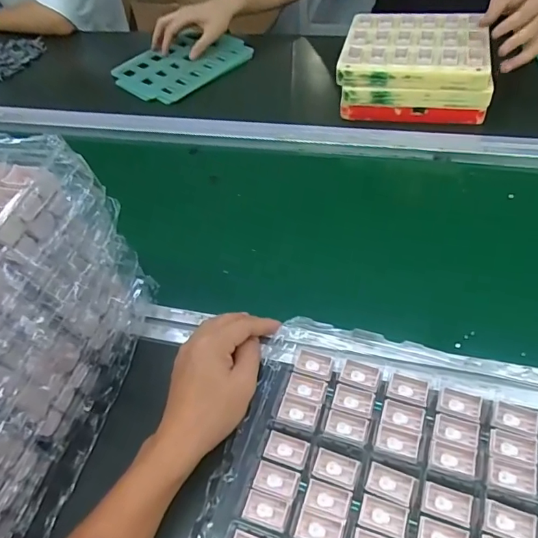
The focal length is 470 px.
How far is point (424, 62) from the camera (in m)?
0.648
